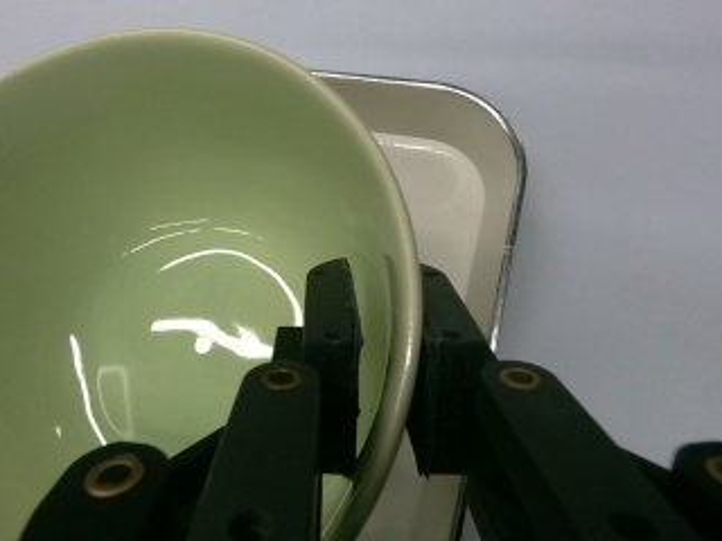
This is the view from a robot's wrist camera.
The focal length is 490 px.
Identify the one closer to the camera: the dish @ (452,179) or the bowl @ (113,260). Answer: The bowl
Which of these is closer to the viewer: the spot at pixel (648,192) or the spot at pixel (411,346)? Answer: The spot at pixel (411,346)
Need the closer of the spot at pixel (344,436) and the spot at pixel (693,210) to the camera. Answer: The spot at pixel (344,436)
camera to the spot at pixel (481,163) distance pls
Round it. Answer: Approx. 15cm
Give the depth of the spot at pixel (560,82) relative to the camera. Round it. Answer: Approx. 16cm
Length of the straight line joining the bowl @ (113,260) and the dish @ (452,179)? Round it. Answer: Approx. 10cm
